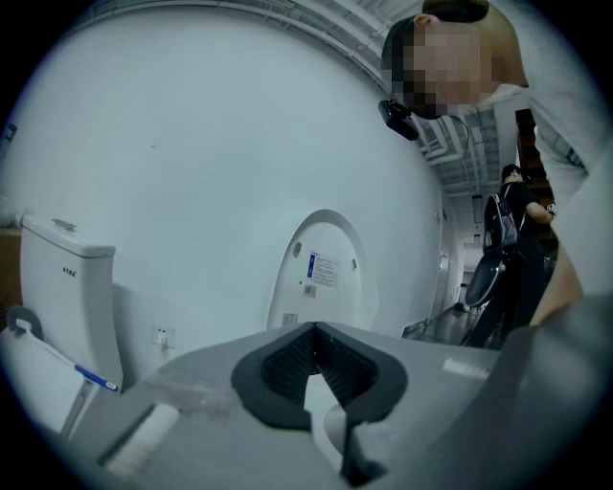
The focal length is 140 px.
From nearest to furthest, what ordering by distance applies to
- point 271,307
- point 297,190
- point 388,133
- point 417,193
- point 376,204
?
1. point 271,307
2. point 297,190
3. point 376,204
4. point 388,133
5. point 417,193

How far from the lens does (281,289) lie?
1.349 feet

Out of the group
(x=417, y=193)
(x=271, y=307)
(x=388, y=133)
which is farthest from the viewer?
(x=417, y=193)

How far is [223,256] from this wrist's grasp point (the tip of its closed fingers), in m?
0.39

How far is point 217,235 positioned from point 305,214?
0.31 meters

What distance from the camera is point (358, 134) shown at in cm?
72.4

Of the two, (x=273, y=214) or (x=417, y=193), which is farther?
(x=417, y=193)

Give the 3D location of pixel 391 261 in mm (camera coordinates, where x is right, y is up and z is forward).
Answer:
(529, -85, 866)

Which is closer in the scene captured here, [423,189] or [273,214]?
[273,214]

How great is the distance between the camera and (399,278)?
946 millimetres

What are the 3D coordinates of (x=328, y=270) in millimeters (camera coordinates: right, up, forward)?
(66, -79, 519)

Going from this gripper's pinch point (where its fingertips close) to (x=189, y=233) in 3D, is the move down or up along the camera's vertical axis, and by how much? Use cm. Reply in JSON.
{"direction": "up", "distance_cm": 9.7}

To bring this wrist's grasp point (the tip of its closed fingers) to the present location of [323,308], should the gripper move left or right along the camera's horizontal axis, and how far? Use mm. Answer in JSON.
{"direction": "right", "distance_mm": 38}

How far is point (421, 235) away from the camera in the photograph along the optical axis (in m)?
1.20

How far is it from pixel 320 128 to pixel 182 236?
73.1cm

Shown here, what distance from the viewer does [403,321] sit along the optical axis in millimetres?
1047

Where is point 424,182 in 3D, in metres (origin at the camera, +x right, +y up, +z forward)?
(1.343, 0.779, 1.337)

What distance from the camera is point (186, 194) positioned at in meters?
0.34

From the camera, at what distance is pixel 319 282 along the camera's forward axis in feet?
1.60

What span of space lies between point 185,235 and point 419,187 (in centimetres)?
181.7

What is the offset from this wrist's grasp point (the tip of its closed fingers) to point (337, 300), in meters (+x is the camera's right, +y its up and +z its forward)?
(0.096, -0.143, 0.408)

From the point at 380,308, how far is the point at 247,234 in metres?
0.86

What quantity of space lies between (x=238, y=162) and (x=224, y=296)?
17.25 inches

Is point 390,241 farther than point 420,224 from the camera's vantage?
No

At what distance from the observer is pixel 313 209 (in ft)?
1.82

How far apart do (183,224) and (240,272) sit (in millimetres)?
227

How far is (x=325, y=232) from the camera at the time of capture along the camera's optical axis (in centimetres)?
54.6
